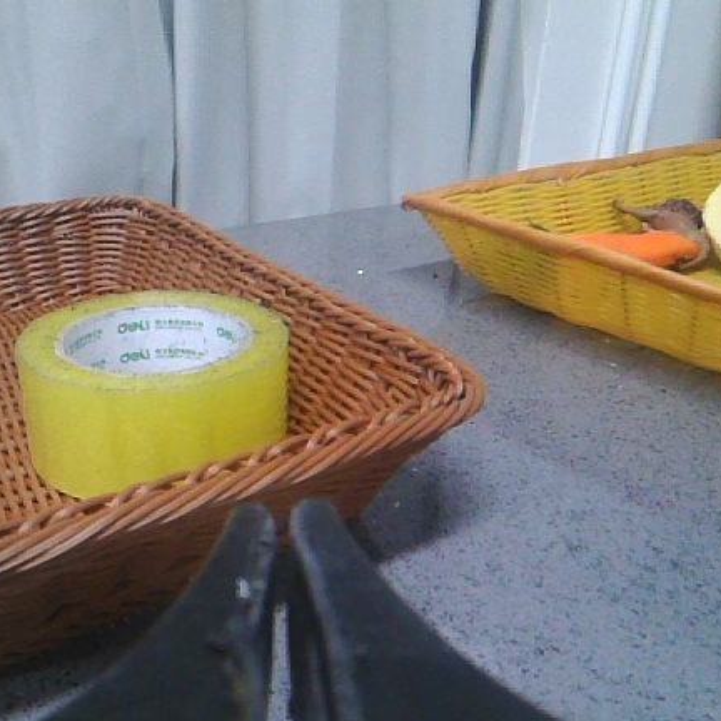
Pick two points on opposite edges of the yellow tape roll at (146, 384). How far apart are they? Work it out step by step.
Actual span: about 10.3 cm
Edges: (24, 410), (285, 358)
Span in the image = sqrt((285 - 24)^2 + (410 - 358)^2) = 266 px
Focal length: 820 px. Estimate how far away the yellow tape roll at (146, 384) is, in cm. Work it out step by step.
Distance = focal length * actual span / span in the image = 820 * 10.3 / 266 = 31.8 cm
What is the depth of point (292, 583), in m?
0.102
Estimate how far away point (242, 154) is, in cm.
72.5
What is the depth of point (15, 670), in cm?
25.6
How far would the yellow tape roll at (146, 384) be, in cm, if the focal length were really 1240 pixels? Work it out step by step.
Distance = focal length * actual span / span in the image = 1240 * 10.3 / 266 = 48.0 cm
